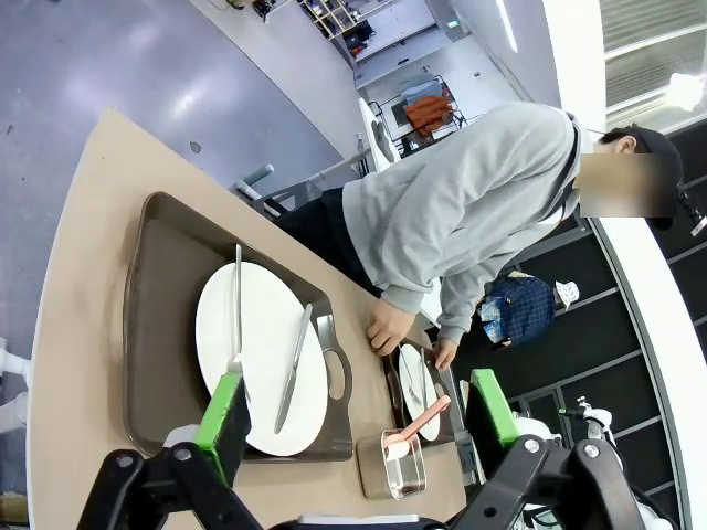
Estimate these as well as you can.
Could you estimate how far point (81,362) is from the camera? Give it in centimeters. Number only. 28.4
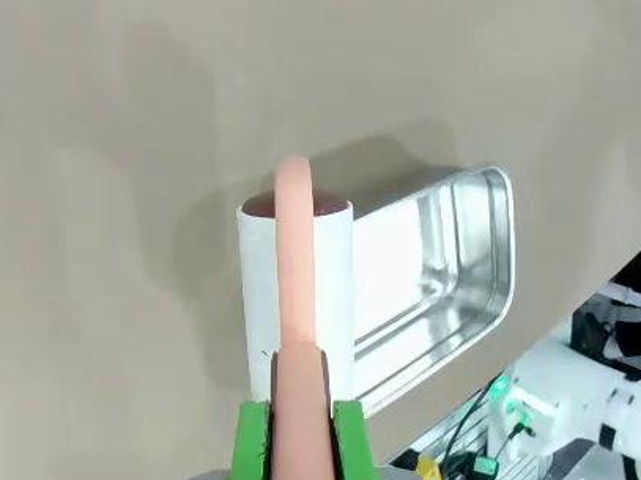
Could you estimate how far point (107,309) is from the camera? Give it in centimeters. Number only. 29.3
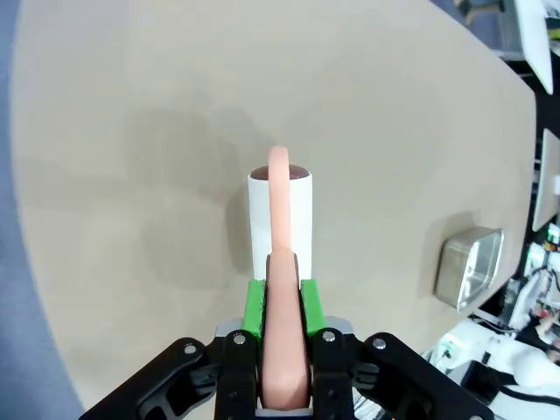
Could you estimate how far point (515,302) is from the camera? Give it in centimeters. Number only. 155.3
